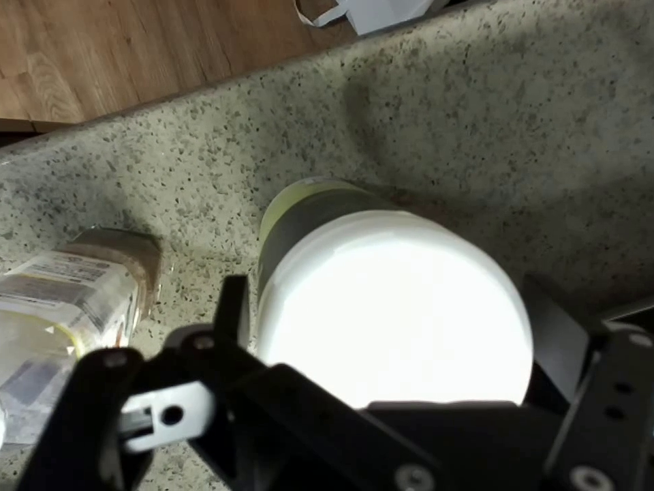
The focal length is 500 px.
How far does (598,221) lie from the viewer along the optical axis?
38.7 cm

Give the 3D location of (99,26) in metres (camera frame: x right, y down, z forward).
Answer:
(-0.493, -0.474, 1.052)

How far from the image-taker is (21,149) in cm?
31.6

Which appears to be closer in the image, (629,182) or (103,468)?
(103,468)

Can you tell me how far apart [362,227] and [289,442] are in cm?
8.4

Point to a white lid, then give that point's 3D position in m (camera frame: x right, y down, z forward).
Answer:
(399, 307), at (0.022, 0.019, 0.155)

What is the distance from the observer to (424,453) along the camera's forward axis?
7.6cm

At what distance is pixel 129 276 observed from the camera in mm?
260

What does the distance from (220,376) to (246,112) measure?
25.9 cm

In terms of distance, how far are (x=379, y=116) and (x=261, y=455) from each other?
284 millimetres

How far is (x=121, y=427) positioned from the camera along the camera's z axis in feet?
0.30

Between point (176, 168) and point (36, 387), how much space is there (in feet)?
0.63

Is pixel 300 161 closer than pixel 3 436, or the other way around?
pixel 3 436

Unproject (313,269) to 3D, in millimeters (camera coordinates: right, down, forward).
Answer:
(-4, 7, 152)

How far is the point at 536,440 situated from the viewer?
3.57 inches

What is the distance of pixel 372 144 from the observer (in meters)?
0.35

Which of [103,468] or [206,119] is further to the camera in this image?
[206,119]

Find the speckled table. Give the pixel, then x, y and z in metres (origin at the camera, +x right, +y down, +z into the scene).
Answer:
(537,116), at (0.147, -0.091, 0.362)

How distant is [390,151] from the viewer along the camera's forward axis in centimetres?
35.1
